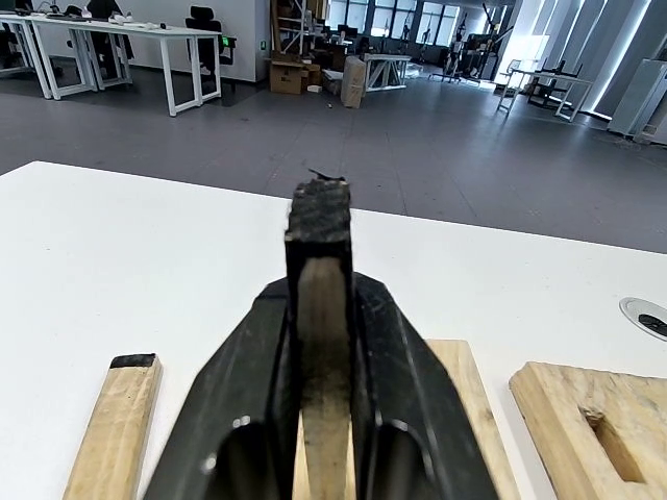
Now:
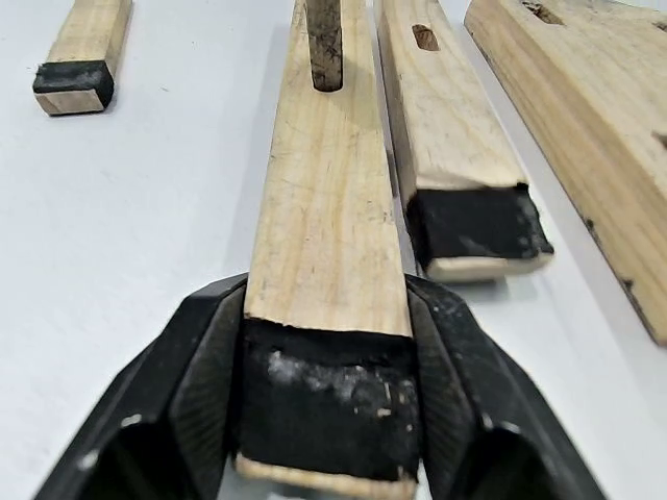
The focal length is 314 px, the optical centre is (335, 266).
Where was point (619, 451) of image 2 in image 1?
out of view
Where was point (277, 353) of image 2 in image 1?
moved
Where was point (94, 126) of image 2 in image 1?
out of view
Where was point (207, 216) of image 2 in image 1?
out of view
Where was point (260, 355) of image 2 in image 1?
moved
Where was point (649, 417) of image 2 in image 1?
out of view
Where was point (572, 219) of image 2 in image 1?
out of view
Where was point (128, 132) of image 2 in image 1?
out of view
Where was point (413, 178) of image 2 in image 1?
out of view
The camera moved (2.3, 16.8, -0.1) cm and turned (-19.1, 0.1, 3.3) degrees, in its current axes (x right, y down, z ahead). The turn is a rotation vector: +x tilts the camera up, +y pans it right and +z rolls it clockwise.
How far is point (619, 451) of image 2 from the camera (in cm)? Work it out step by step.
Match in image 1: out of view, so can't triangulate
Depth by eye ≈ 8.0 cm
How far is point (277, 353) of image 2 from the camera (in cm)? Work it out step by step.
Match in image 1: it moved, so can't triangulate
Depth by eye ≈ 7.1 cm
